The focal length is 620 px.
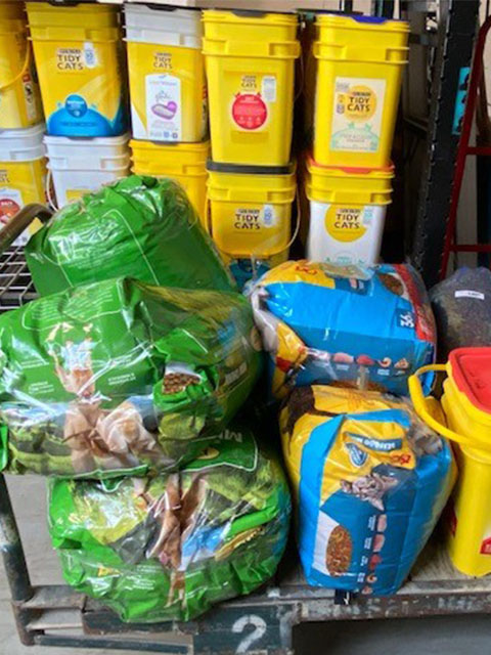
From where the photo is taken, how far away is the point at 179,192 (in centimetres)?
155

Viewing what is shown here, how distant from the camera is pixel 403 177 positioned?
8.55 ft

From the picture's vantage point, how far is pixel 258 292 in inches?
53.0

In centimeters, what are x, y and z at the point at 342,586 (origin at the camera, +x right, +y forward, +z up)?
(18, 113, -47)

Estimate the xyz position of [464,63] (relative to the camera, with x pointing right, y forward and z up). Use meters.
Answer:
(0.59, 1.66, 0.70)

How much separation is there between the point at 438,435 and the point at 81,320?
25.7 inches

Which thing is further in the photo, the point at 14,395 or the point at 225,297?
the point at 225,297

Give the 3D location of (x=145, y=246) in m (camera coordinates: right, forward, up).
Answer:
(-0.22, 1.39, 0.18)

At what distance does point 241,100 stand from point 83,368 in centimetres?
126

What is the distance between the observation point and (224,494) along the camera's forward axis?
3.46ft

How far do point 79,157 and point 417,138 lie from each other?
1300 millimetres

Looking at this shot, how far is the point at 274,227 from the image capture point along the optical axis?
2121mm

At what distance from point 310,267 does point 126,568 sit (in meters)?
0.74

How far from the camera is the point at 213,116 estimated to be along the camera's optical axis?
1.99 m

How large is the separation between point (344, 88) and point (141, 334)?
4.03 feet

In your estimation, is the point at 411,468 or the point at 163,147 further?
the point at 163,147

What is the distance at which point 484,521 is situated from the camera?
1.11 metres

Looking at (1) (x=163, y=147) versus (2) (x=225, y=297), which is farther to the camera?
(1) (x=163, y=147)

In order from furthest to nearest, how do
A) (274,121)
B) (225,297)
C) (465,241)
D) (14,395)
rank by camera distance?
(465,241)
(274,121)
(225,297)
(14,395)

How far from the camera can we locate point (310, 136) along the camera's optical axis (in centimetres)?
213

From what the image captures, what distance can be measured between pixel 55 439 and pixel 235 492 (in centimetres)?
31

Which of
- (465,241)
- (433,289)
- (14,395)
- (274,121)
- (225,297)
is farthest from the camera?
(465,241)

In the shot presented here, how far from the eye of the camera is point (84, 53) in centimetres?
208
